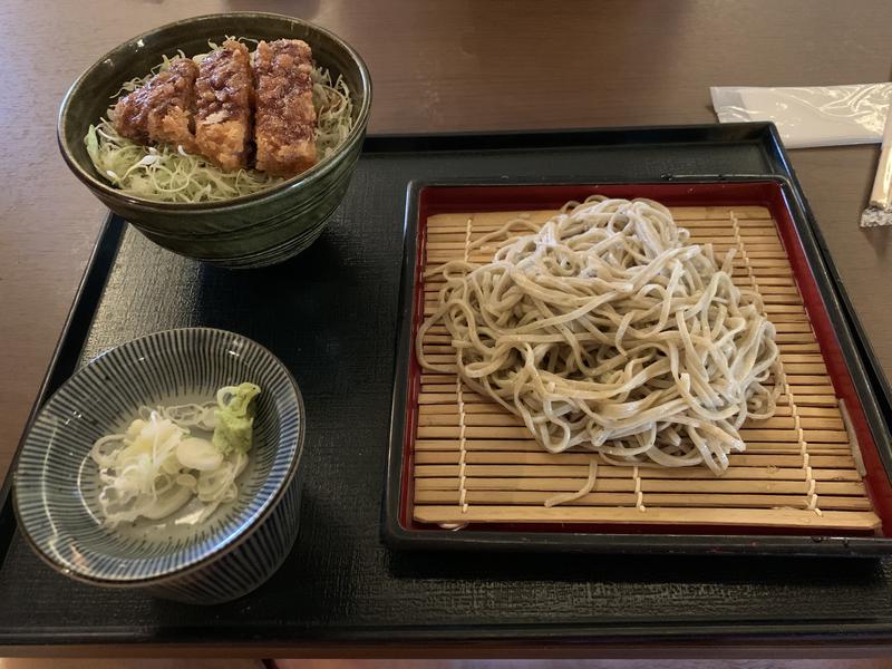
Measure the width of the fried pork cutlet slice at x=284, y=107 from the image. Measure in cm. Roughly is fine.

3

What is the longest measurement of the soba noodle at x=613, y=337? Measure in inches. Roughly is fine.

7

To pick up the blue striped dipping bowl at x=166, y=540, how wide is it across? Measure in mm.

117

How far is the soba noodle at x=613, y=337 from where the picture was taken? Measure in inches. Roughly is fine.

16

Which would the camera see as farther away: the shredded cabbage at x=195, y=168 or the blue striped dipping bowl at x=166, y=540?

shredded cabbage

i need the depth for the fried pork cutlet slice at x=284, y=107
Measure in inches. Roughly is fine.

16

